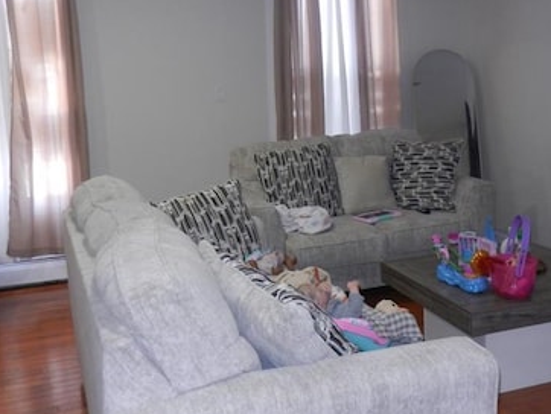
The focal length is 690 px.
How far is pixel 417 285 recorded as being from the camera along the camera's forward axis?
10.0ft

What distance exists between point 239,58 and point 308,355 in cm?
385

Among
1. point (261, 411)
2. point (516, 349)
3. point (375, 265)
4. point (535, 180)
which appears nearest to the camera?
point (261, 411)

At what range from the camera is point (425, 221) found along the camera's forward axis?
418cm

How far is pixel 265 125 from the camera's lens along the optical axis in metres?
5.35

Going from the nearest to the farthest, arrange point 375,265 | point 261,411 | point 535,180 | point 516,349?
1. point 261,411
2. point 516,349
3. point 375,265
4. point 535,180

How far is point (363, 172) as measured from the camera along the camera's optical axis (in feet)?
14.8

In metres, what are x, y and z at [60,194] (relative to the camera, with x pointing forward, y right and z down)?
(4.91, -1.45, -0.10)

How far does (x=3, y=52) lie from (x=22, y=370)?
86.8 inches

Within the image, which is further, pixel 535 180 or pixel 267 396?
pixel 535 180

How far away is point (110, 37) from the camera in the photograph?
4.96 meters

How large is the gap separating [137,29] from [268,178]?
157 centimetres

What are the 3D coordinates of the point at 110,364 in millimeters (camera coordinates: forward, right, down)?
(1533, -344, 330)

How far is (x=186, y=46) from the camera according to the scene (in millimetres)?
5106

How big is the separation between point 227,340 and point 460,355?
1.78 ft

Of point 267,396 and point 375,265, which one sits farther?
point 375,265

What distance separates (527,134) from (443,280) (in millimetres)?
2497

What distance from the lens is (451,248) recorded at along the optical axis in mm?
3135

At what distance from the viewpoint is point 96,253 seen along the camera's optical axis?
7.25 ft

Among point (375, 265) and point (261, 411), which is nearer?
point (261, 411)

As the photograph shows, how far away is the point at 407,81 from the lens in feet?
18.4

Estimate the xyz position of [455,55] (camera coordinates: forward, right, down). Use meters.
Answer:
(5.48, 1.47, -1.23)

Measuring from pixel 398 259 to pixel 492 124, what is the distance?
2233mm
